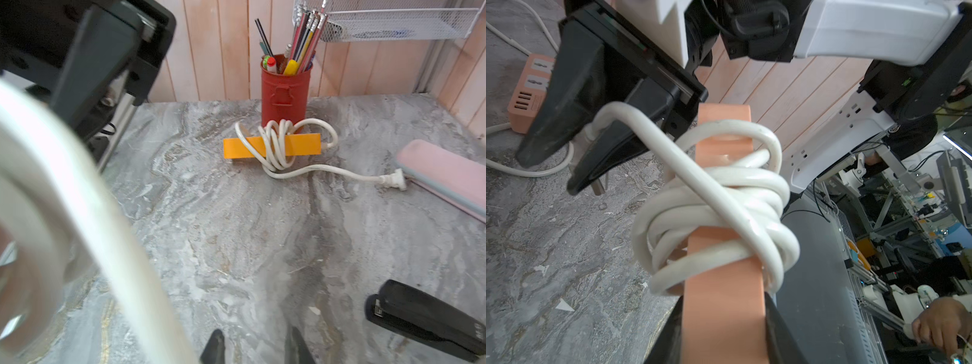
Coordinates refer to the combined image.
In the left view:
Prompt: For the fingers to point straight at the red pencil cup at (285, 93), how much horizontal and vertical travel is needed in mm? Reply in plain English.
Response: 45 mm to the right and 37 mm up, roughly.

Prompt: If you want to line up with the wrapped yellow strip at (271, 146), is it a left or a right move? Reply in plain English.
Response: Looks like right.

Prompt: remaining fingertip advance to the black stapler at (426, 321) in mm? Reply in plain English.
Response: I'd say 112 mm.

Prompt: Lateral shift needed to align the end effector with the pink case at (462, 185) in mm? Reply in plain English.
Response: It comes to 291 mm to the right.

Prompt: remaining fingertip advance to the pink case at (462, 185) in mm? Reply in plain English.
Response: Approx. 277 mm.

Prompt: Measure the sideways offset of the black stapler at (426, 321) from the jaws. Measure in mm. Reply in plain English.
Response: About 163 mm to the right, I think.

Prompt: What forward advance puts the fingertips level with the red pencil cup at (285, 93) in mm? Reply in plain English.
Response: 425 mm.

